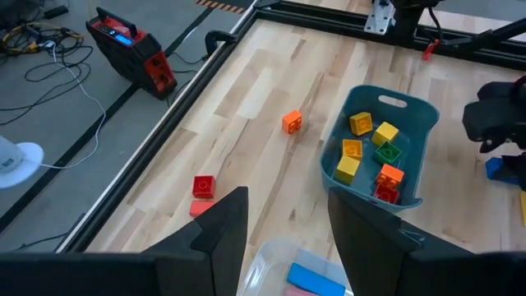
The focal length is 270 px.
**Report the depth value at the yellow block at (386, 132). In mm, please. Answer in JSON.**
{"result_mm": 458}

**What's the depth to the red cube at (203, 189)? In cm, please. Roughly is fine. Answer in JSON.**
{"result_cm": 44}

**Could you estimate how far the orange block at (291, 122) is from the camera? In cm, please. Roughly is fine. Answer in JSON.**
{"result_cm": 49}

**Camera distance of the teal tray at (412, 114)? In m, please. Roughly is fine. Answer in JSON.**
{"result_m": 0.46}

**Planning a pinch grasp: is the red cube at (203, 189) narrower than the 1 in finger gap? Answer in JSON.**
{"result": false}

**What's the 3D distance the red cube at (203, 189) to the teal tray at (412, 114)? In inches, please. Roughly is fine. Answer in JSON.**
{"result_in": 15}

